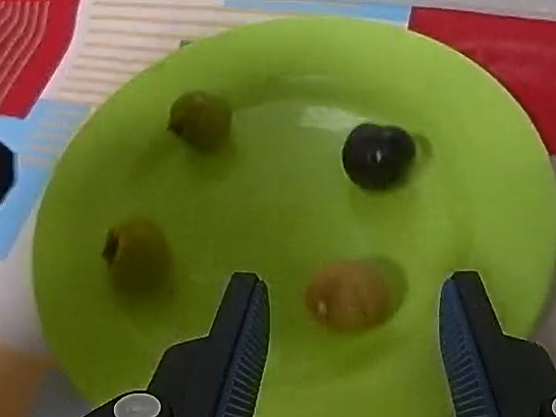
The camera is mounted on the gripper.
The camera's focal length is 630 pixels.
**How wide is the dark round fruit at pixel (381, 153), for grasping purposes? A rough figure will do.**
27 millimeters, roughly.

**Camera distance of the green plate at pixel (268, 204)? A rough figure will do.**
Around 260 millimeters.

